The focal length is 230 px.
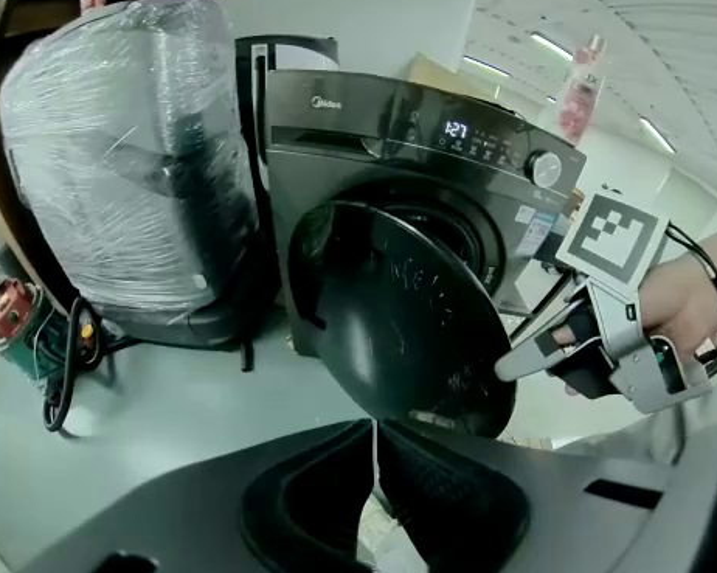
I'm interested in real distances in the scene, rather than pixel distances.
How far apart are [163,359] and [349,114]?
3.329 feet

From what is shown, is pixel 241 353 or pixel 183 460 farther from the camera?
pixel 241 353

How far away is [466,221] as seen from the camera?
0.426 m

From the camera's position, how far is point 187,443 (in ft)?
1.894

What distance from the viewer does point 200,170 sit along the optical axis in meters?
0.535

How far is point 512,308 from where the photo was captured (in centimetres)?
116.6

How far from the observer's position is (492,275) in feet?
1.679

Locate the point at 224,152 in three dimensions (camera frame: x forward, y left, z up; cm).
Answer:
(63.0, 41.6, 42.1)

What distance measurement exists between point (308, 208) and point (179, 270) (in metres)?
0.447

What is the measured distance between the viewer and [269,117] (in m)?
0.343

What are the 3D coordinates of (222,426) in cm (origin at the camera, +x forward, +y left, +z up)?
(64.6, 46.3, -46.2)

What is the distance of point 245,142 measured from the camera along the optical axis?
31.28 inches

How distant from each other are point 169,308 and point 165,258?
18.8 cm

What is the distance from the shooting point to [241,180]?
2.553ft

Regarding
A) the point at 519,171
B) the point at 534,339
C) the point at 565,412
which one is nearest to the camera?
the point at 534,339

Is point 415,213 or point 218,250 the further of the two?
point 218,250

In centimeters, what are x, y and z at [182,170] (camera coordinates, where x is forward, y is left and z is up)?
(47.6, 43.3, 29.5)

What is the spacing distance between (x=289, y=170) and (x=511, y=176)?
0.395 meters

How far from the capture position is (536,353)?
0.165m

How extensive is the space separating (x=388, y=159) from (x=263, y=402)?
2.658 ft

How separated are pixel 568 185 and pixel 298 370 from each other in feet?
3.118

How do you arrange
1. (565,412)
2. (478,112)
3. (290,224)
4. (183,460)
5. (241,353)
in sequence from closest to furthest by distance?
(478,112), (290,224), (183,460), (241,353), (565,412)

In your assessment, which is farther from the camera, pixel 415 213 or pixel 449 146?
pixel 415 213
